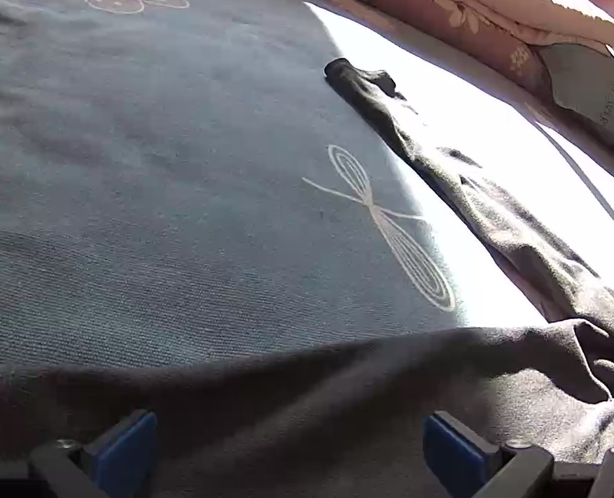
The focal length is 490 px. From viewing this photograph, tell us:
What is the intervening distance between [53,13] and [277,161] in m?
0.23

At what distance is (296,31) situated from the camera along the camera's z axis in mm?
479

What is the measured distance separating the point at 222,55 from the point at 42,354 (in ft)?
0.94

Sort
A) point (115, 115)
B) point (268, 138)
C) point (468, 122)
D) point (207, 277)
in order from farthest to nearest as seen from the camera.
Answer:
point (468, 122) > point (268, 138) > point (115, 115) > point (207, 277)

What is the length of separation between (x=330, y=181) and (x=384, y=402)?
142mm

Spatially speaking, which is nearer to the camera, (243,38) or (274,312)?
(274,312)

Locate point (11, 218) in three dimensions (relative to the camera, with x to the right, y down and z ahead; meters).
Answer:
(-0.116, -0.015, 0.166)

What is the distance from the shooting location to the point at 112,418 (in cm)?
12.9

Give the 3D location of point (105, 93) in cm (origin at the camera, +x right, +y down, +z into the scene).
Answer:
(-11.4, -9.3, 25.3)

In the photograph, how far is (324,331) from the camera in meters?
0.19

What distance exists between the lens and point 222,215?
0.714 ft

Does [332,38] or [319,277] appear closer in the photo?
[319,277]

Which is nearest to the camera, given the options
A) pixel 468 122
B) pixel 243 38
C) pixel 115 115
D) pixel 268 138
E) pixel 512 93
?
pixel 115 115

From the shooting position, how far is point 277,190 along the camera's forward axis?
0.25 m

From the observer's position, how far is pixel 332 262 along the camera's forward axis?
22.7cm

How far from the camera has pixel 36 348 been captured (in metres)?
0.14

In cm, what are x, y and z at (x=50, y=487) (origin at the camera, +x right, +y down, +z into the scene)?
(-4.2, 3.8, 6.4)

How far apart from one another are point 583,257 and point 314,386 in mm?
338

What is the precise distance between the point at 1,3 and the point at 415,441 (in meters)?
0.41

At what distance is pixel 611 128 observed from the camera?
2.836 feet

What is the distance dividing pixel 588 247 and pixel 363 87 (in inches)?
10.24

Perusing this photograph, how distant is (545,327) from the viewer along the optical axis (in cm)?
24.5
